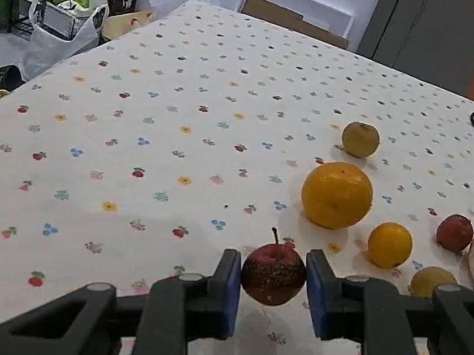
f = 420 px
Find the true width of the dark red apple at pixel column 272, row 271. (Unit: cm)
2.1 centimeters
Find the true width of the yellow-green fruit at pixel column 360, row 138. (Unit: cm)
2.8 centimeters
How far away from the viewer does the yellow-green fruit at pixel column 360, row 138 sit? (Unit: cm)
30.3 centimeters
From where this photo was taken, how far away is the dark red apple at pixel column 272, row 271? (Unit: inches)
5.4 inches
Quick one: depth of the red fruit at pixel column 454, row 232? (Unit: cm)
25.1 centimeters
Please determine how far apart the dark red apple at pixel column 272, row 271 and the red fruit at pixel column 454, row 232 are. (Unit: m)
0.164 meters
